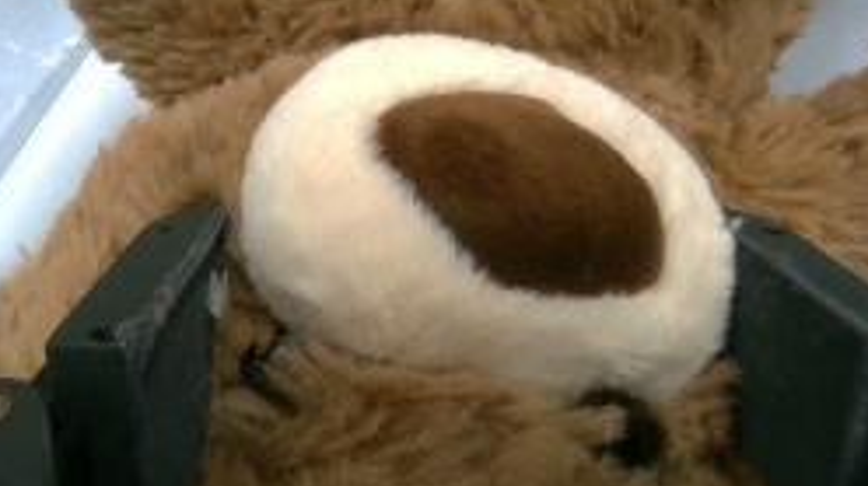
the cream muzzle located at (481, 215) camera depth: 9 centimeters
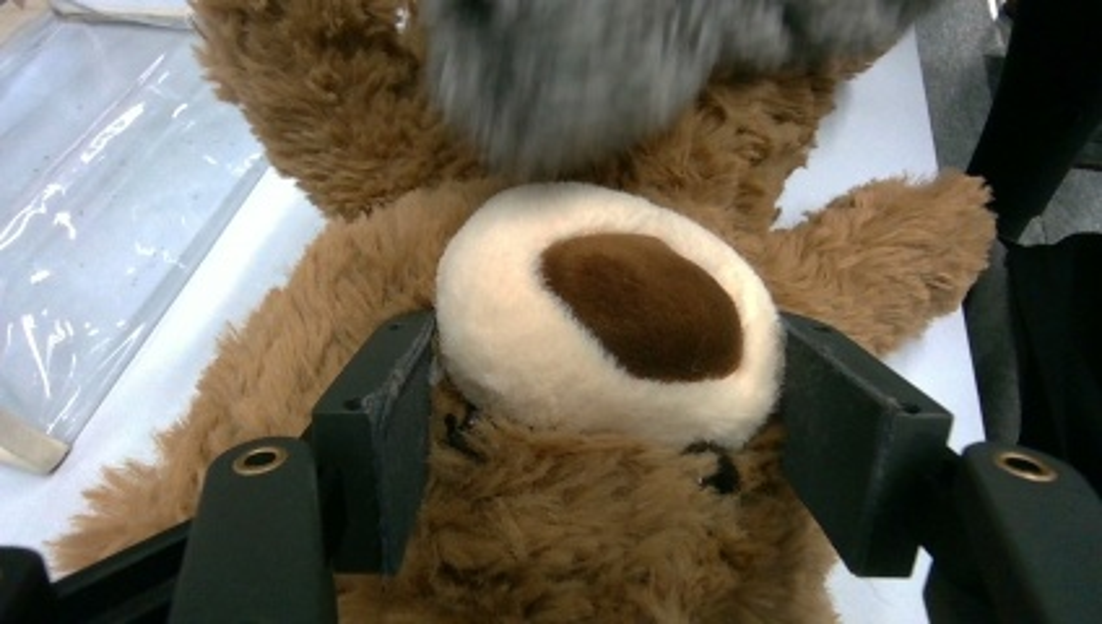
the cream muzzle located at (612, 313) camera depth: 9 centimeters
